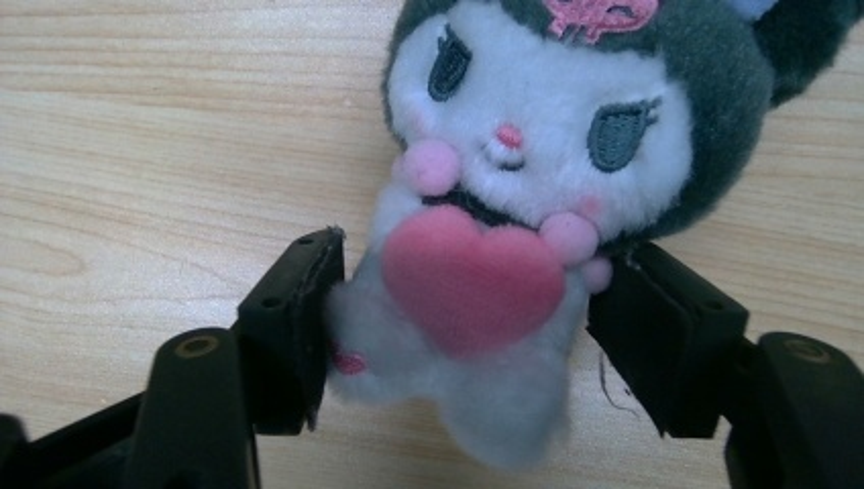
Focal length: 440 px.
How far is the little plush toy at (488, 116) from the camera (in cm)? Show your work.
True size ~ 5.9 cm
Edge pixels: (392, 46), (654, 237)
Size in pixels = sqrt((654 - 392)**2 + (237 - 46)**2) = 324 px
Distance = focal length * true size / size in pixels = 440 * 5.9 / 324 = 8.0 cm
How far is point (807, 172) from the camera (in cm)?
11.6
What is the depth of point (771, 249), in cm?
11.9
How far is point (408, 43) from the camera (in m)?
0.082
